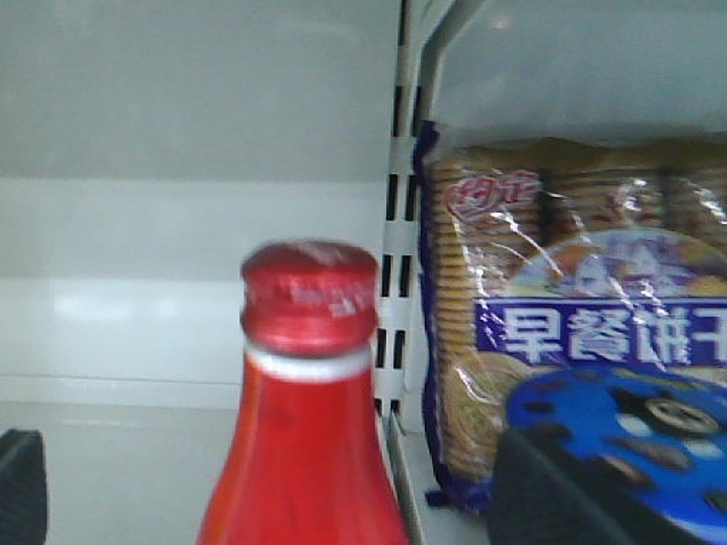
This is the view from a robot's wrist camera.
| vertical error from the tool axis to the red cap at [310, 287], wrist view | Up 0.027 m |
| the red cap at [310, 287] lateral position vs fingertips | Right 0.007 m |
| the red cap at [310, 287] depth value | 0.134 m |
